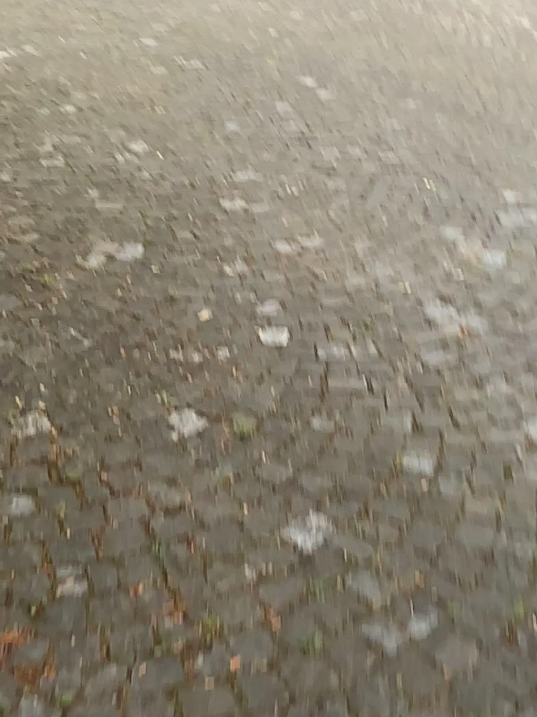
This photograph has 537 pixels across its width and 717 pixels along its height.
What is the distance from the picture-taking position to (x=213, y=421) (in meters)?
2.96

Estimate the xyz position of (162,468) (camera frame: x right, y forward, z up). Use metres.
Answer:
(-0.26, 2.77, -0.27)

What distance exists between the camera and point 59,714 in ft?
6.90

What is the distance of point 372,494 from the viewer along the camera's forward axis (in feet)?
8.92

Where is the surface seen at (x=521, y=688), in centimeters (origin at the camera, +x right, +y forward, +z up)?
(50, 219, -64)

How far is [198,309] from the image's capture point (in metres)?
3.50

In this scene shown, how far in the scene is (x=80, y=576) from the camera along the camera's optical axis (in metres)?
2.43

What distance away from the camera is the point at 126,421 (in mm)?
2941

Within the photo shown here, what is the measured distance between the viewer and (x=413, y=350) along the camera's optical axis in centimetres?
334

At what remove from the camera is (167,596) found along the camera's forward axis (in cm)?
239

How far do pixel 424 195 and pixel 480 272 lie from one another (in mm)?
765

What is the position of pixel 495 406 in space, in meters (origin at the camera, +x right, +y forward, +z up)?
(0.64, 3.08, -0.13)

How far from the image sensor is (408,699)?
7.11ft
